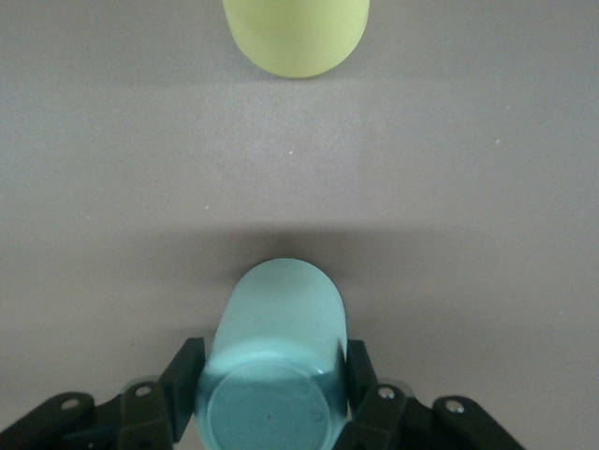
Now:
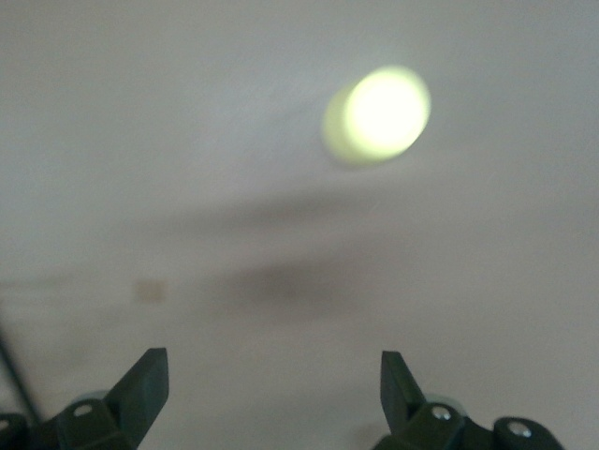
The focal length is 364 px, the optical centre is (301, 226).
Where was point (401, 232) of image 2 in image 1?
[332, 200]
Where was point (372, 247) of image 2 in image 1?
[278, 218]
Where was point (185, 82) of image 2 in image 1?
out of view
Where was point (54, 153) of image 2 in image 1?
out of view
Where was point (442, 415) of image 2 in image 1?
on the gripper
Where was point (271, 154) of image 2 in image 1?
[136, 25]
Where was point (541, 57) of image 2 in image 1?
out of view
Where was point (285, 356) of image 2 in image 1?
[108, 378]
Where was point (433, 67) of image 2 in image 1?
out of view
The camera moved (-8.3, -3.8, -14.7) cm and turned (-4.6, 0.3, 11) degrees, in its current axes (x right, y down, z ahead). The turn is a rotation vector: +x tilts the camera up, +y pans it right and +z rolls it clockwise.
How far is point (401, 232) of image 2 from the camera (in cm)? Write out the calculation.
Match in image 1: (332, 200)
Lens distortion: small
With the camera's turn undone = (332, 200) rotated by (4.6, -0.3, -11) degrees = (322, 165)
Shift in x = 322 - 401 = -79 px
Pixels from centre = 322 - 301 = 21 px
Depth = (focal length * move right - pixels from centre * move ahead) / shift = (364 * (-8.3) - 21 * (-14.7)) / (-79) = (-3021.2 - (-308.7)) / (-79) = -2712.5 / (-79) = 34.3 cm
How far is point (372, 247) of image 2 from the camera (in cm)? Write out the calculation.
Match in image 1: (278, 218)
Lens distortion: small
With the camera's turn undone = (278, 218) rotated by (4.6, -0.3, -11) degrees = (272, 194)
Shift in x = 272 - 372 = -100 px
Pixels from centre = 272 - 301 = -29 px
Depth = (focal length * move right - pixels from centre * move ahead) / shift = (364 * (-8.3) - (-29) * (-14.7)) / (-100) = (-3021.2 - 426.3) / (-100) = -3447.5 / (-100) = 34.5 cm
